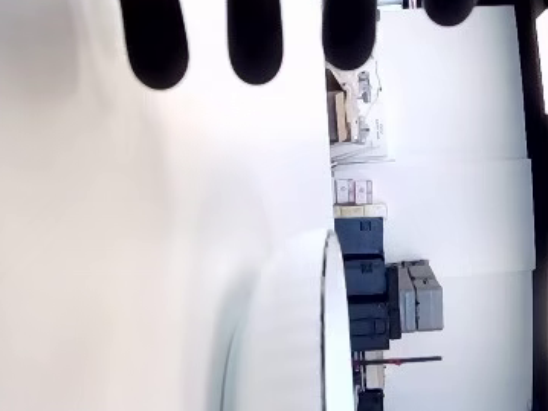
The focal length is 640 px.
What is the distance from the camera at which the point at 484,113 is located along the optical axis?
3278 mm

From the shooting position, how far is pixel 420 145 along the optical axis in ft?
10.876

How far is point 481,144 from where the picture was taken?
10.817 feet

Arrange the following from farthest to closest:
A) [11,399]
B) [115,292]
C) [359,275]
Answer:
[359,275] > [115,292] > [11,399]

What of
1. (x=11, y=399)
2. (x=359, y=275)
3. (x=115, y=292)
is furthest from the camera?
(x=359, y=275)

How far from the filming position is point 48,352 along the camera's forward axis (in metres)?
0.094

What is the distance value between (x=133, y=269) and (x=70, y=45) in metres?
0.050

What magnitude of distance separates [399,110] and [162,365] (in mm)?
3259

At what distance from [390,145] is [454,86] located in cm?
47.1

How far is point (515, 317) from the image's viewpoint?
3370 mm

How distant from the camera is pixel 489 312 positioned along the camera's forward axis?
3.370 meters

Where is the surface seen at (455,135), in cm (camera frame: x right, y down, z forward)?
(95.8, -37.0, 329.4)

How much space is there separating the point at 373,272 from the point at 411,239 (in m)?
0.504

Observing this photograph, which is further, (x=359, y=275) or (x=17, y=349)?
(x=359, y=275)

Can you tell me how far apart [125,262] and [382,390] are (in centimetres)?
339.0

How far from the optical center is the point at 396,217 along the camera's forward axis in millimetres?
3355

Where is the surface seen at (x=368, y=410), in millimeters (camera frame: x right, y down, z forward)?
(480, 1097, 3258)

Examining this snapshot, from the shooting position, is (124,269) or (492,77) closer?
(124,269)

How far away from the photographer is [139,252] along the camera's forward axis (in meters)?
0.137

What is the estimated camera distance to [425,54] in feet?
10.677

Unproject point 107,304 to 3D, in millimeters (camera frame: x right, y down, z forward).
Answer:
(-32, 19, 118)

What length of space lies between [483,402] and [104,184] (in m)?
3.715
